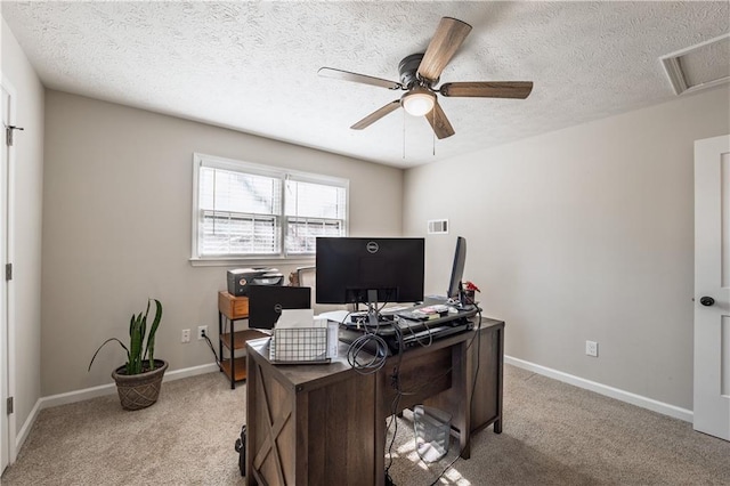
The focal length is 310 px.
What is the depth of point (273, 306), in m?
1.552
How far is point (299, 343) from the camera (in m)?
1.337
